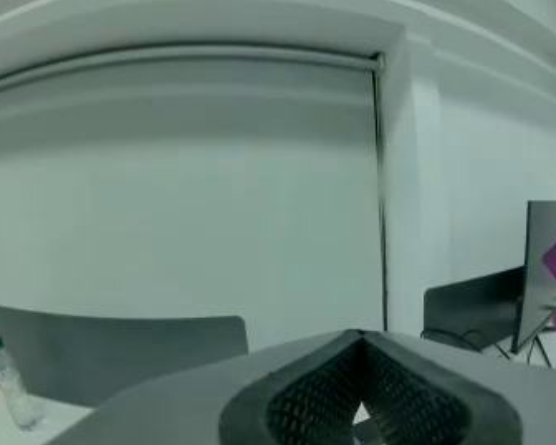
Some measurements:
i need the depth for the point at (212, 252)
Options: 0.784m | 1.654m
0.784m

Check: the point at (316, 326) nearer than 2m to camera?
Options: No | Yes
Yes

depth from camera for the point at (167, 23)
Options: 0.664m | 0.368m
0.664m

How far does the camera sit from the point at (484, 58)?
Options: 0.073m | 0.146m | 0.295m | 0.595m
0.595m

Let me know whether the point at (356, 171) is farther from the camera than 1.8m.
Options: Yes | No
No

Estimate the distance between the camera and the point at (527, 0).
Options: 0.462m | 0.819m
0.462m

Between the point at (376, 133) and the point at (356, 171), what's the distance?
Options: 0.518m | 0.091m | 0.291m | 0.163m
0.163m

